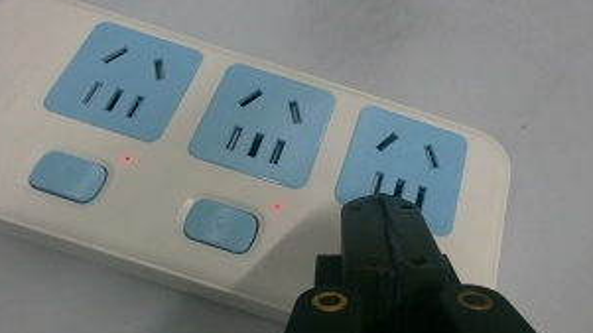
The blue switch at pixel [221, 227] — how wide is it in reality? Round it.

1 cm

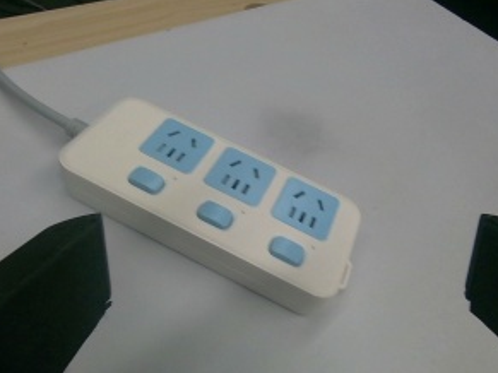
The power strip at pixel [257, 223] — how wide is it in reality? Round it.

7 cm

